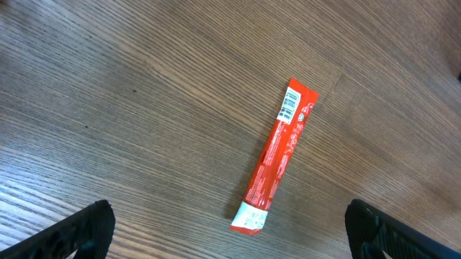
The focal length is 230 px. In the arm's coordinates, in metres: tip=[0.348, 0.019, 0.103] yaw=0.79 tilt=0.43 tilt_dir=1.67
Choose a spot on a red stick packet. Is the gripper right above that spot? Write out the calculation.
Red stick packet: at (300, 99)
Where the gripper would land: (193, 150)
Gap right in the image ≈ 0.104 m
Gap up in the image ≈ 0.045 m
Image right, in the arm's axes = (cos(yaw), sin(yaw)) = (cos(0.79), sin(0.79)) = (0.704, 0.710)
Image up, in the arm's axes = (-sin(yaw), cos(yaw)) = (-0.710, 0.704)
Move = gap right * image right + gap up * image up = 0.104 * (0.704, 0.710) + 0.045 * (-0.710, 0.704) = (0.041, 0.106) m
New position = tip + move = (0.348, 0.019) + (0.041, 0.106) = (0.389, 0.125) m
Distance to move = sqrt(0.041^2 + 0.106^2) = 0.114 m
Lined up (within 0.02 m)? 0.114 >= 0.02, so no
